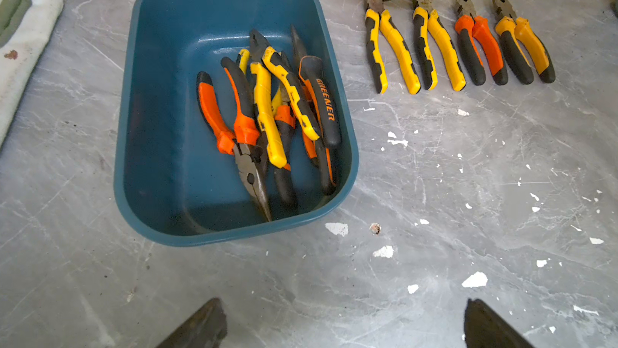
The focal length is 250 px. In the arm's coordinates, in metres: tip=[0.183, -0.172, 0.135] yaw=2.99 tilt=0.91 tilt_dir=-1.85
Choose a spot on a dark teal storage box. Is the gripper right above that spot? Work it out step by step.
Dark teal storage box: pixel (182, 198)
Spot straight below the gripper: (315, 303)
Gap right in the image ≈ -0.120 m
Gap up in the image ≈ 0.078 m
Image right, in the arm's axes = (cos(yaw), sin(yaw)) = (cos(2.99), sin(2.99)) = (-0.989, 0.151)
Image up, in the arm's axes = (-sin(yaw), cos(yaw)) = (-0.151, -0.989)
Move = gap right × image right + gap up × image up = -0.120 × (-0.989, 0.151) + 0.078 × (-0.151, -0.989) = (0.107, -0.095) m
Goal = tip + move = (0.183, -0.172) + (0.107, -0.095) = (0.290, -0.267) m
Distance to move = √(0.107² + (-0.095)²) = 0.143 m
Lined up (within 0.02 m)? 0.143 ≥ 0.02, so no
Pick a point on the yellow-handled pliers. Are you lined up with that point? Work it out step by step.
Yellow-handled pliers: pixel (378, 19)
Spot straight below the gripper: (315, 303)
Gap right in the image ≈ 0.067 m
Gap up in the image ≈ 0.313 m
Image right, in the arm's axes = (cos(yaw), sin(yaw)) = (cos(2.99), sin(2.99)) = (-0.989, 0.151)
Image up, in the arm's axes = (-sin(yaw), cos(yaw)) = (-0.151, -0.989)
Move = gap right × image right + gap up × image up = 0.067 × (-0.989, 0.151) + 0.313 × (-0.151, -0.989) = (-0.114, -0.299) m
Goal = tip + move = (0.183, -0.172) + (-0.114, -0.299) = (0.069, -0.471) m
Distance to move = √((-0.114)² + (-0.299)²) = 0.320 m
Lined up (within 0.02 m)? 0.320 ≥ 0.02, so no
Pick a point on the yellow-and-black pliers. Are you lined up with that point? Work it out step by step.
Yellow-and-black pliers: pixel (511, 28)
Spot straight below the gripper: (315, 303)
Gap right in the image ≈ 0.264 m
Gap up in the image ≈ 0.331 m
Image right, in the arm's axes = (cos(yaw), sin(yaw)) = (cos(2.99), sin(2.99)) = (-0.989, 0.151)
Image up, in the arm's axes = (-sin(yaw), cos(yaw)) = (-0.151, -0.989)
Move = gap right × image right + gap up × image up = 0.264 × (-0.989, 0.151) + 0.331 × (-0.151, -0.989) = (-0.311, -0.287) m
Goal = tip + move = (0.183, -0.172) + (-0.311, -0.287) = (-0.128, -0.459) m
Distance to move = √((-0.311)² + (-0.287)²) = 0.423 m
Lined up (within 0.02 m)? 0.423 ≥ 0.02, so no
